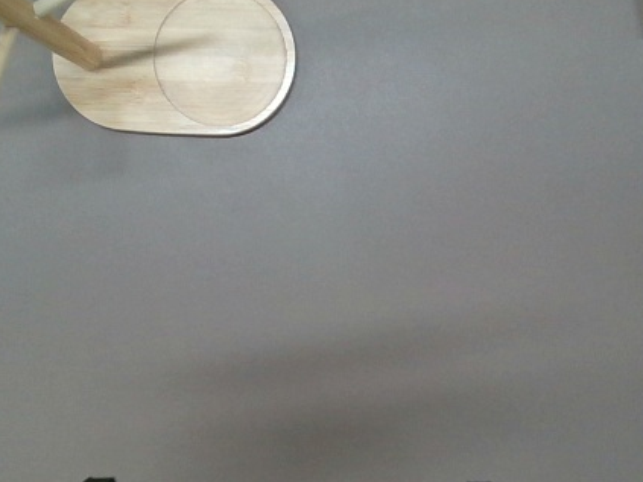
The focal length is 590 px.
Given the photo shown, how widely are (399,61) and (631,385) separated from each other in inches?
14.95

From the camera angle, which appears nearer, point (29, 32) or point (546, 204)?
point (29, 32)

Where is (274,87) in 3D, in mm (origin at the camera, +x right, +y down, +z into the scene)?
(-42, -137, 537)

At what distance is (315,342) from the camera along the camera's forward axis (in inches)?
22.07

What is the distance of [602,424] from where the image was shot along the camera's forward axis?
560 mm

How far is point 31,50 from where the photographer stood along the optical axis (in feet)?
1.80

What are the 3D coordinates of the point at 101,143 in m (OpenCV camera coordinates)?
(-0.204, -0.090, 0.552)

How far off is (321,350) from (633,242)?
0.31 m

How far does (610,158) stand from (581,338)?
170 mm

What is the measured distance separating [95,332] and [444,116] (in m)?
0.39

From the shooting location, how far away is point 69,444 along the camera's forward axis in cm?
57.3

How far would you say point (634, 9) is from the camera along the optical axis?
53.2cm

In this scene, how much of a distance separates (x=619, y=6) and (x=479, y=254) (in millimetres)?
254

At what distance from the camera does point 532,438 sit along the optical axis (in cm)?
56.2

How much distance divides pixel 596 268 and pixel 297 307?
0.28 m

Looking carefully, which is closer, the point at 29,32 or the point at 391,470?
the point at 29,32

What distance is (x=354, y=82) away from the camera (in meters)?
0.54

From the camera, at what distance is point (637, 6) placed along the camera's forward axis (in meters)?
0.53

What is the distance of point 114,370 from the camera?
1.860ft

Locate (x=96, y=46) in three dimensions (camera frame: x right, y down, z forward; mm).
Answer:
(-202, -174, 538)

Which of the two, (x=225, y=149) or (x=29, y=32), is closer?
(x=29, y=32)
